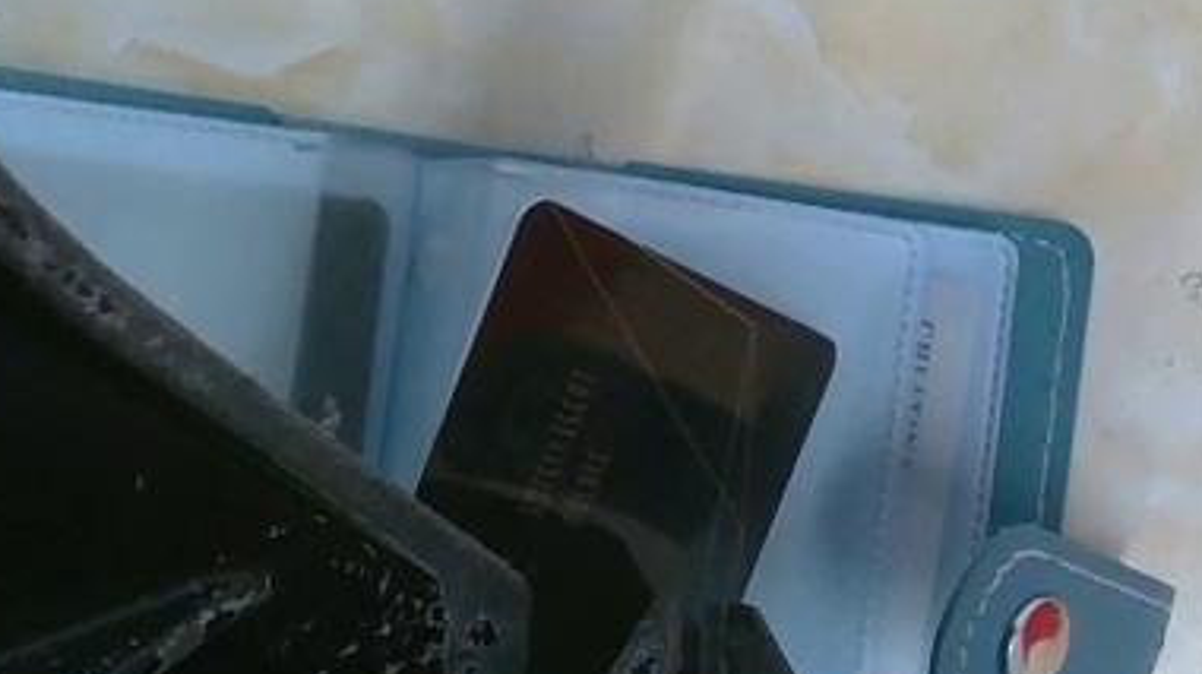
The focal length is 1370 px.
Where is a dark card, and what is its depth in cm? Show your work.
Position in the image: (643, 384)
Edge pixels: (444, 423), (756, 548)
Apparent size = √((756 - 444)² + (548 - 423)²) = 336 px
Real size ≈ 3.9 cm
Depth = focal length · real size / apparent size = 1370 · 3.9 / 336 = 15.9 cm
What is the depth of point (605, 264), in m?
0.160
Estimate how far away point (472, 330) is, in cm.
16.1
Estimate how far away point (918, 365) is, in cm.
16.6
